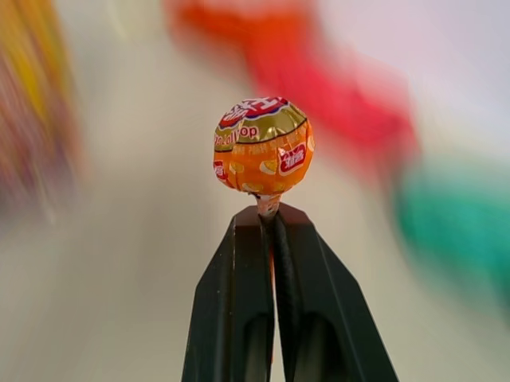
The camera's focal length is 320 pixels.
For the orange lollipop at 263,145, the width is 2.8 cm.
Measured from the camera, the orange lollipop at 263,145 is 8.0 cm away.
